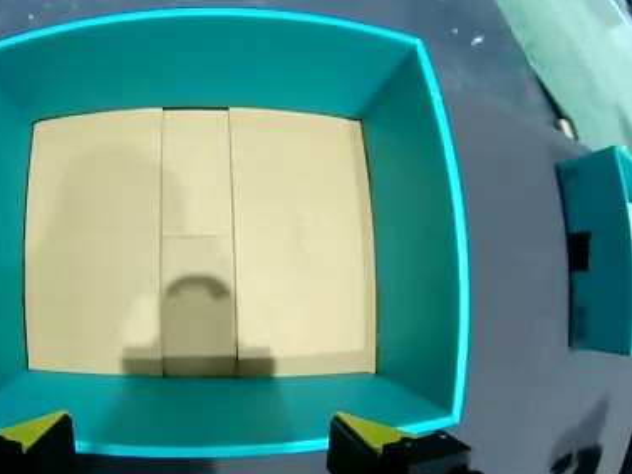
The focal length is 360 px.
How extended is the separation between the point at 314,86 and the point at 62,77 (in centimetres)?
22.8

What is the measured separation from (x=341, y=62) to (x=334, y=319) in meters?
0.24

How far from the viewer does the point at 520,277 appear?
0.44 meters

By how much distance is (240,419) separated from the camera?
8.36 inches

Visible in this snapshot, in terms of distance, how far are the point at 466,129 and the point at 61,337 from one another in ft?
1.76

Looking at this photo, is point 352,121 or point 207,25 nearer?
point 207,25

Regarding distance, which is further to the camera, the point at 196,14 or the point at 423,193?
the point at 423,193

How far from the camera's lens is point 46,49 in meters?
0.19

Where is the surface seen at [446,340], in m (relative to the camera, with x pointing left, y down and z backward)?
(-0.101, 0.071, -0.245)

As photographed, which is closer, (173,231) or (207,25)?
(207,25)

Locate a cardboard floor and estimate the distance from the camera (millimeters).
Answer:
(198, 243), 313 millimeters

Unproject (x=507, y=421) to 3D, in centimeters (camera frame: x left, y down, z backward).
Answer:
(-29.9, 24.0, -41.3)

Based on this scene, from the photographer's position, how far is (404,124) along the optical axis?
30.0 centimetres

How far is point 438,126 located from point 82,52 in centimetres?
27.8

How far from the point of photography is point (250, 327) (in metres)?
0.32

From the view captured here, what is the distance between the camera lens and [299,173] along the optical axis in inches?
13.90

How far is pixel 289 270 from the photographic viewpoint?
1.104 feet

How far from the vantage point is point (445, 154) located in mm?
250
